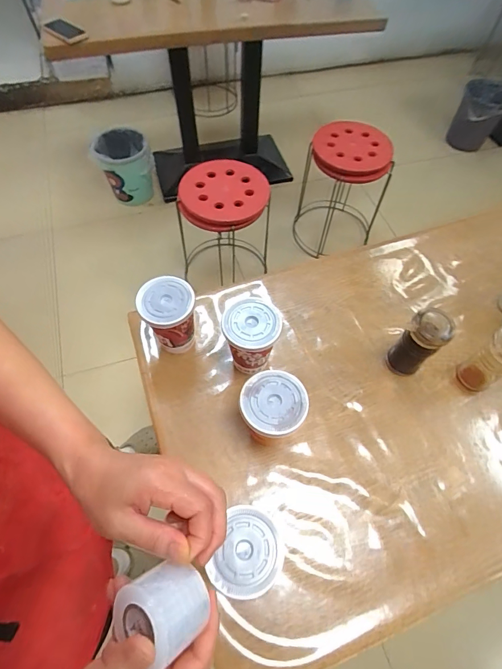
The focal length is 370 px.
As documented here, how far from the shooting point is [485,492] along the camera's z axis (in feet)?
1.79

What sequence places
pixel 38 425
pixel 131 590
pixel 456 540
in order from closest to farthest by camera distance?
1. pixel 131 590
2. pixel 38 425
3. pixel 456 540

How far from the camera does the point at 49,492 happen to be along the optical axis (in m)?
0.45

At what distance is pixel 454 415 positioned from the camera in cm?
60.2

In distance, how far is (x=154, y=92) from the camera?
2.19 m

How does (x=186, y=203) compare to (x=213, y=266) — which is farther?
(x=213, y=266)

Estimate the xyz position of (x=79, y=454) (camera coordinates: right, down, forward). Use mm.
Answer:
(-137, 96, 296)

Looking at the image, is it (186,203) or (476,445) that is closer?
(476,445)

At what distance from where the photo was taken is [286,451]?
1.857 feet

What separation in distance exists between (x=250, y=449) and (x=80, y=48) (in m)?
1.40

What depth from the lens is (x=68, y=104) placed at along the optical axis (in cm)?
221.7

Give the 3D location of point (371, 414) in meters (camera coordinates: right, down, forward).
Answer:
(0.196, 0.130, 0.601)

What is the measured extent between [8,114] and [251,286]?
223.8 cm

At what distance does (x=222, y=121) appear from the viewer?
2.27 meters

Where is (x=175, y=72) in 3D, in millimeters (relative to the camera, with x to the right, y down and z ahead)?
(-306, -1054, 1484)

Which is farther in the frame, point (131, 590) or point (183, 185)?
point (183, 185)

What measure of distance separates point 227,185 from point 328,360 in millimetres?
881

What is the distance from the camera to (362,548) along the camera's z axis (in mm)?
508

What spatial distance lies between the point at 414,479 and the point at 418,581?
0.424 feet

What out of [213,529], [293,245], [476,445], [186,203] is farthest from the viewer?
[293,245]

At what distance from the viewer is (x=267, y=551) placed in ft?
1.30

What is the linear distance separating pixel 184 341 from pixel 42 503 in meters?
0.29

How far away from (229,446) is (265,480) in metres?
0.07
